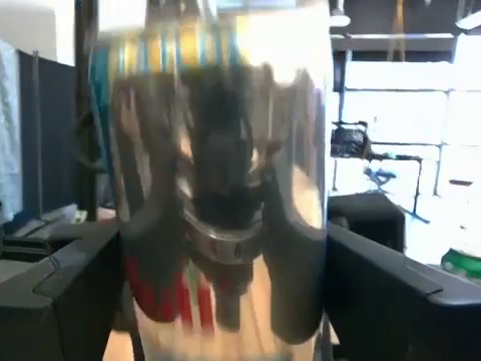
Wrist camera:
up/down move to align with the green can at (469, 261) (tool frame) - down by 165 millimeters
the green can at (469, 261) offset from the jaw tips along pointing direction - 222 millimeters
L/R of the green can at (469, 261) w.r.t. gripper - right
